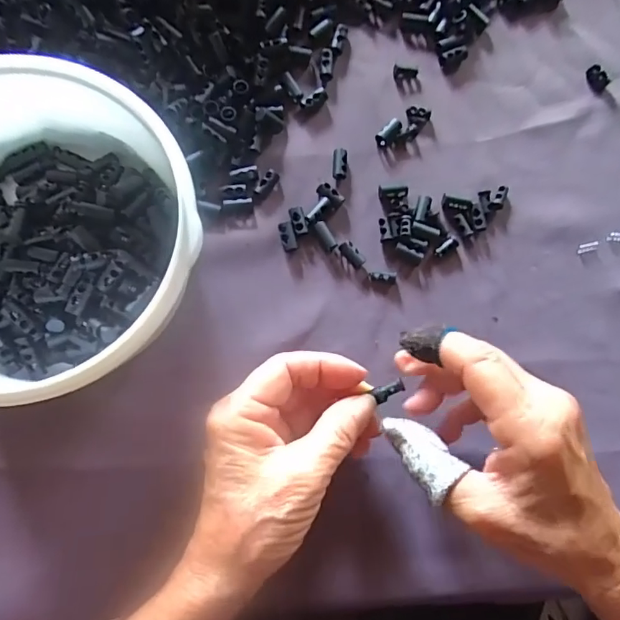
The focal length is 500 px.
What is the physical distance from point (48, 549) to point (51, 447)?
0.056 m

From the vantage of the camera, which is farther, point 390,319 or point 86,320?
point 390,319

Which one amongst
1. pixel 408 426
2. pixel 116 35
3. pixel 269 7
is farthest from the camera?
pixel 269 7

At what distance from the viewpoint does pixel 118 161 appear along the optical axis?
0.977 ft

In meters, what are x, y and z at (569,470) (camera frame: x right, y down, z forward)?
(0.109, 0.067, 0.208)

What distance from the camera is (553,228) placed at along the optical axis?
332 mm

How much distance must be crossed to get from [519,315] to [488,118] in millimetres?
137

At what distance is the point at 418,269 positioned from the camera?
12.61 inches

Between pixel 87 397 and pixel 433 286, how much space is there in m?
0.222

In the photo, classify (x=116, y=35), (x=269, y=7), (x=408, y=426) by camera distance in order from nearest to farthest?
1. (x=408, y=426)
2. (x=116, y=35)
3. (x=269, y=7)

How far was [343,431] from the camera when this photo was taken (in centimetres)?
24.3

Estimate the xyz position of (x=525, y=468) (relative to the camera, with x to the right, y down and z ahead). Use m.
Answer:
(0.091, 0.067, 0.209)

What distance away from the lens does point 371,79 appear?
33.6 cm

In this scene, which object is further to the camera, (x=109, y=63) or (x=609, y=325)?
(x=609, y=325)

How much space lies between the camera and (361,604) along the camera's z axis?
0.917 feet

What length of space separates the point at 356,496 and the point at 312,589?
0.183 feet

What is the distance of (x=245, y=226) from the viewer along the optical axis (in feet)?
1.023

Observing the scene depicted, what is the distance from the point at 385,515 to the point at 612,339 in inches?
7.37

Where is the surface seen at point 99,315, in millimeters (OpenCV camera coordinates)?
(-112, 3, 264)

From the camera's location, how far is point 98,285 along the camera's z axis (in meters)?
0.264

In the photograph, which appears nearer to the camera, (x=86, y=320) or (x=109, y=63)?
(x=86, y=320)

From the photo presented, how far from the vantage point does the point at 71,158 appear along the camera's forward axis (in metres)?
0.299

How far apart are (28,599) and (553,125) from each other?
0.439 metres
